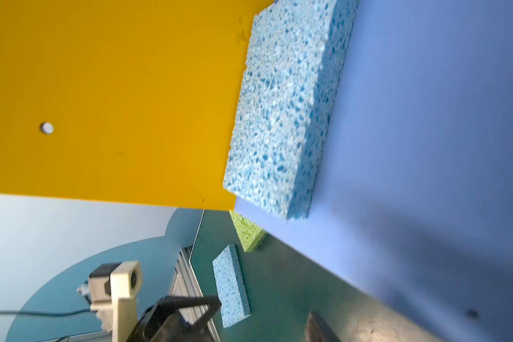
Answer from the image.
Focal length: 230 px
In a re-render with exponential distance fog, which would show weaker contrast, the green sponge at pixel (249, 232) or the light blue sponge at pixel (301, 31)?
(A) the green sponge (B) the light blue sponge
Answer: A
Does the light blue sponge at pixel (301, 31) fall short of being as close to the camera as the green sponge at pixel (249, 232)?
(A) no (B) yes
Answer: A
